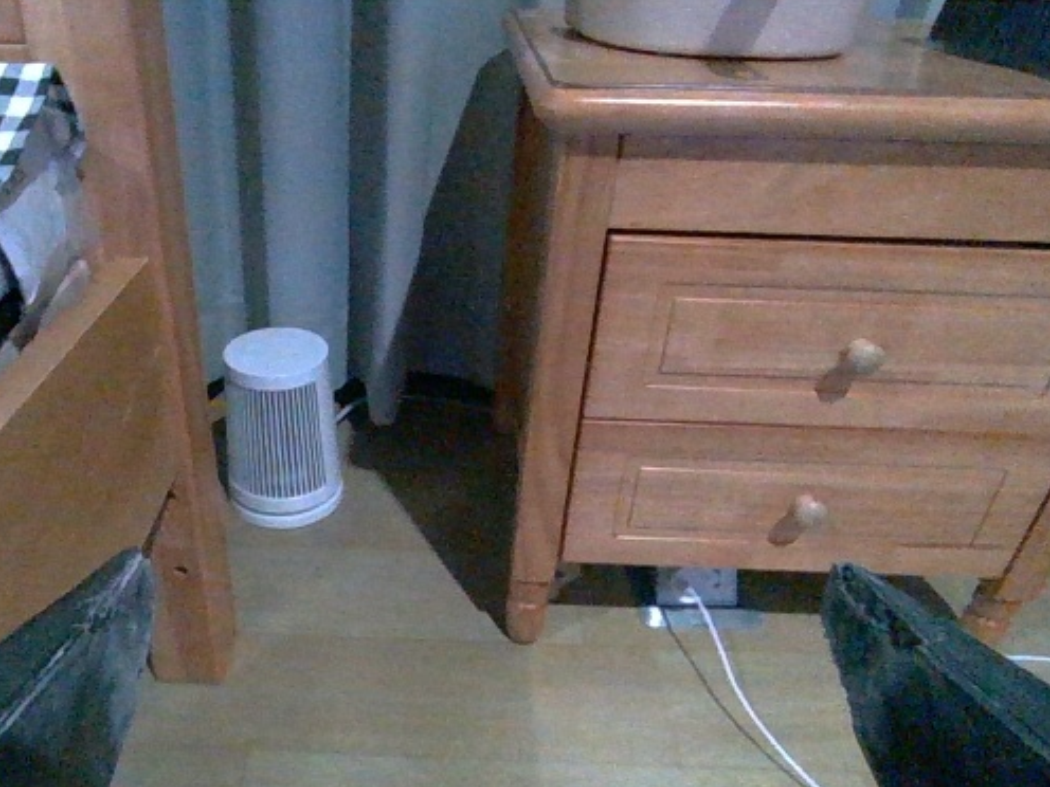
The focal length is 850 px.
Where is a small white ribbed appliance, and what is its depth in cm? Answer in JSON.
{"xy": [280, 426], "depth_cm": 86.7}
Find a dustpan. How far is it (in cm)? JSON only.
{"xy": [710, 7], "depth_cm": 59.2}
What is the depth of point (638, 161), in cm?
53.6
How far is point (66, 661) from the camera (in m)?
0.081
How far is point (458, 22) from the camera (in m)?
0.842
